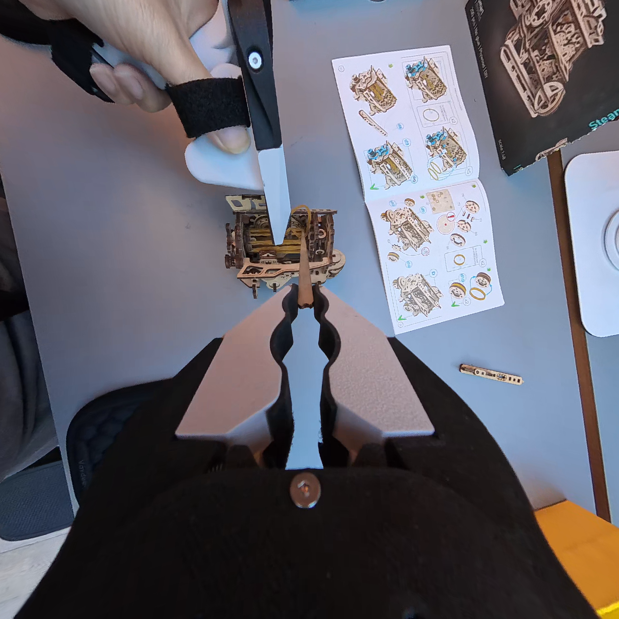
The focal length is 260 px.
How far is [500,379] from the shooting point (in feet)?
1.010

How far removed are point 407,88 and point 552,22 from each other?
0.121 meters

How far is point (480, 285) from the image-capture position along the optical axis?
1.006 ft

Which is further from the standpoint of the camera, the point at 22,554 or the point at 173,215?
the point at 22,554

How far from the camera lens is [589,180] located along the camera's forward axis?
0.320 meters

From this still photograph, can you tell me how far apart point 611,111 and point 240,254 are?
31.8cm

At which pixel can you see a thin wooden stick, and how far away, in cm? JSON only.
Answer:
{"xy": [304, 268], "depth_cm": 15.8}

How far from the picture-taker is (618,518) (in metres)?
0.338

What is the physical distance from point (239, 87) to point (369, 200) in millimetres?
183

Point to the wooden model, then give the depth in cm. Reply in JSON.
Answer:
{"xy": [268, 271], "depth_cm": 20.9}

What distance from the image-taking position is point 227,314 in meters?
0.269

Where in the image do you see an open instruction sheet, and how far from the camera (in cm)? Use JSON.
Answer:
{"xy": [418, 187], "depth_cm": 29.3}

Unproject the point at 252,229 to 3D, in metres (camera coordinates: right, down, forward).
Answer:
(-0.047, -0.067, 0.218)

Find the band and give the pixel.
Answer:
(303, 217)

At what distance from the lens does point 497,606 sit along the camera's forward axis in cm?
3.8

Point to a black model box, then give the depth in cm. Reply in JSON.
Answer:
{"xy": [543, 67], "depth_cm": 24.1}

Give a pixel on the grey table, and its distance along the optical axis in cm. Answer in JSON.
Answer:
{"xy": [133, 268], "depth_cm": 25.6}

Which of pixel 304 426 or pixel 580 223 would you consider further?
pixel 580 223

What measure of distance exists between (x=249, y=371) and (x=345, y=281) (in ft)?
0.717

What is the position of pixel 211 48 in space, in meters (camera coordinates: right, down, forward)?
(-0.052, -0.139, 0.138)

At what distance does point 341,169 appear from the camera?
0.283m

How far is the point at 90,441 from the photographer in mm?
236

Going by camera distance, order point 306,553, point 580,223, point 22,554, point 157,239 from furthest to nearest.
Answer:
point 22,554 > point 580,223 > point 157,239 > point 306,553
